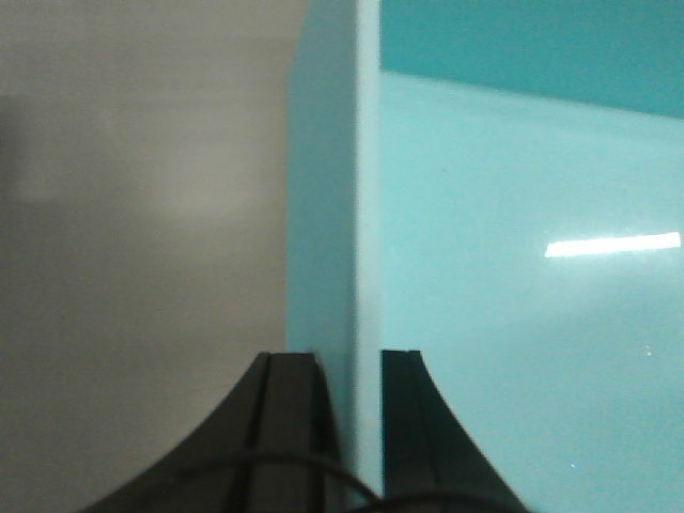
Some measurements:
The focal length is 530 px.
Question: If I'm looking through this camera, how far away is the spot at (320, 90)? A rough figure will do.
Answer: 0.15 meters.

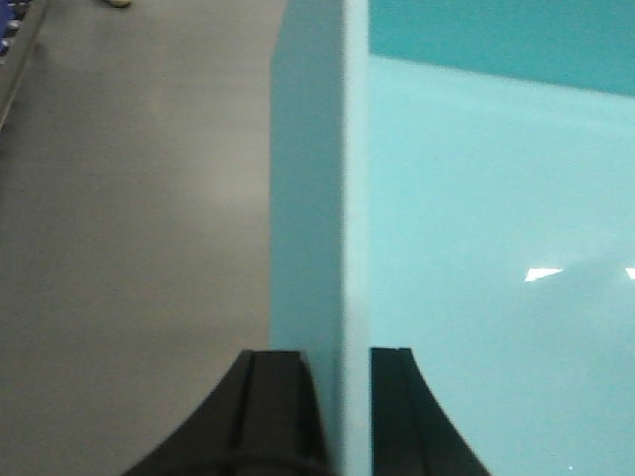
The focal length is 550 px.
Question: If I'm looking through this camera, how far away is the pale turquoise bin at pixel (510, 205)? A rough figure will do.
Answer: 0.21 meters.

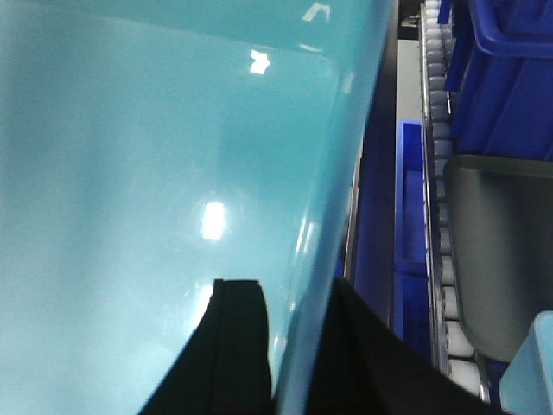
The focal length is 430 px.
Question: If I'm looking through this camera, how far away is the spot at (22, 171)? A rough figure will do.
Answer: 0.22 meters.

